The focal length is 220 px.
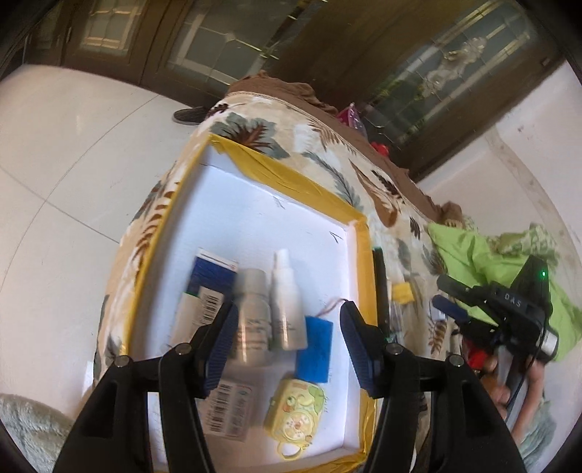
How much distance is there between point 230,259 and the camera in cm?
19.8

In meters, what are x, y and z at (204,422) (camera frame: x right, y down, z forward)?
(-0.053, 0.110, 0.100)

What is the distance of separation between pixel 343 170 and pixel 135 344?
1.285ft

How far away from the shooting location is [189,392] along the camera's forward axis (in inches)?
2.16

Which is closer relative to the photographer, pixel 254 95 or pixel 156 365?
pixel 156 365

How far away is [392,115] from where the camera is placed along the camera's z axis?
843mm

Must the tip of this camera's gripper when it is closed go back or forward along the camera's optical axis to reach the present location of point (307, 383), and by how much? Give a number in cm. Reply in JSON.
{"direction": "forward", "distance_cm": 3.6}

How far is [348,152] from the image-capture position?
0.45 m

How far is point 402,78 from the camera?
0.68 m

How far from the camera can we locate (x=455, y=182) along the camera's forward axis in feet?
3.10

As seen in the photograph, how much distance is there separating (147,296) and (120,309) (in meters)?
0.04

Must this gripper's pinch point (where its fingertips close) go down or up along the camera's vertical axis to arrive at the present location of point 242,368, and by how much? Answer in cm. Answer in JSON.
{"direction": "down", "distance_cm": 6.5}

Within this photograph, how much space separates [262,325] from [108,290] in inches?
8.15

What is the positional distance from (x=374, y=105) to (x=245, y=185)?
92.7 cm

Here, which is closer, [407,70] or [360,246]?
[360,246]

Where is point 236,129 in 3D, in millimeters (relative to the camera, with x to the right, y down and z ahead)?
(-80, -178, 304)

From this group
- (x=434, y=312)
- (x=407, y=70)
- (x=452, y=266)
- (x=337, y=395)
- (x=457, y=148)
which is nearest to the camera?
(x=337, y=395)

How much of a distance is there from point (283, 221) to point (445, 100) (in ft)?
3.54

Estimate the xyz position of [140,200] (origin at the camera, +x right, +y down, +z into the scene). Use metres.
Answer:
(-0.444, -0.135, 0.555)

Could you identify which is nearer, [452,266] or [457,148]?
[452,266]

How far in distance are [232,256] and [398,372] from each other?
6.64 inches

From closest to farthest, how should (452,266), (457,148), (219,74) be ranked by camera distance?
(452,266) < (219,74) < (457,148)

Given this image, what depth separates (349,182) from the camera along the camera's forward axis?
37.0 cm

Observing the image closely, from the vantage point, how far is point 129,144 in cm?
59.8

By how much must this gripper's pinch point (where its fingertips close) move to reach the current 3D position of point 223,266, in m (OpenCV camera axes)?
(-0.047, -0.020, 0.026)

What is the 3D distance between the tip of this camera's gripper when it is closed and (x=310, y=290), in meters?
0.11

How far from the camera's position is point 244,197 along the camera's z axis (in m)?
0.24
